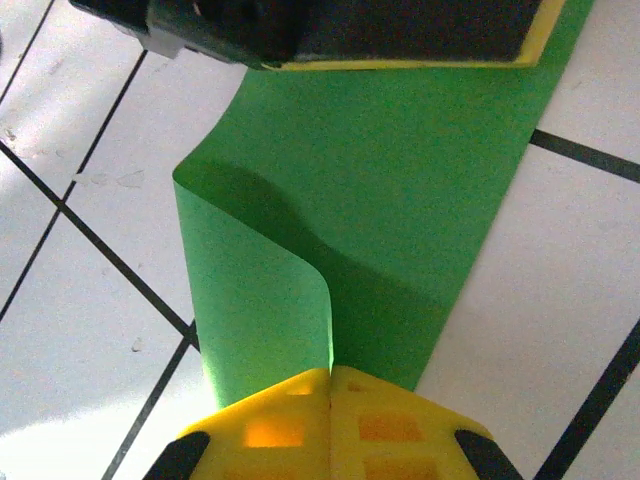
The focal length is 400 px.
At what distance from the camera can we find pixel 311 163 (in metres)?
0.122

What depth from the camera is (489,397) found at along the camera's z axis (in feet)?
0.295

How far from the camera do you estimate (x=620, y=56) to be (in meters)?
0.092

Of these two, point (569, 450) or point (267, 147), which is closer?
point (569, 450)

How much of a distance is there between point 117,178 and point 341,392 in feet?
0.449

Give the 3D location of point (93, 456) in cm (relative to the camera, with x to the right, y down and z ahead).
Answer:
(-8.1, 7.6, 14.0)

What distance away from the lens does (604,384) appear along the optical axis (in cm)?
8.1

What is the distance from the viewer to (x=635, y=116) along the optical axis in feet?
0.289

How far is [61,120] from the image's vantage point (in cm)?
19.2

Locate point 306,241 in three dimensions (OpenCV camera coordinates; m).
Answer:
(-0.004, -0.001, 0.117)

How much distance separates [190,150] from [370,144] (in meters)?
0.072

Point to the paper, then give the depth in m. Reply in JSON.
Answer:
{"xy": [400, 200], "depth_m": 0.108}

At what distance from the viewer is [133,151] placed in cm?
16.3

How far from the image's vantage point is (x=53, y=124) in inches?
7.64

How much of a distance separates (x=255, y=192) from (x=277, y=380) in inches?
2.30

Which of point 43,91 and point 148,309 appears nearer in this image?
point 148,309

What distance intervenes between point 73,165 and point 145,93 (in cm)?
5.0
